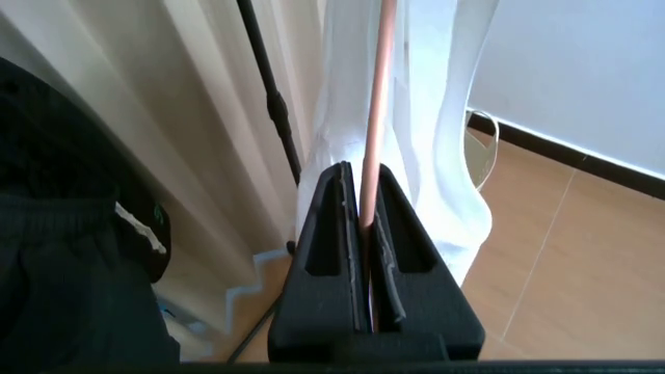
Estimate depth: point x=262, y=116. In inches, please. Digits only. 37.9
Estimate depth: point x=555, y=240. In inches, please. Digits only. 49.4
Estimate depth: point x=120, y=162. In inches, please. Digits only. 23.0
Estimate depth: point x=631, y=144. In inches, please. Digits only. 49.1
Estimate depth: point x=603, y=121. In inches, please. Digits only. 49.0
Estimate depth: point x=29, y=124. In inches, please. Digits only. 14.2
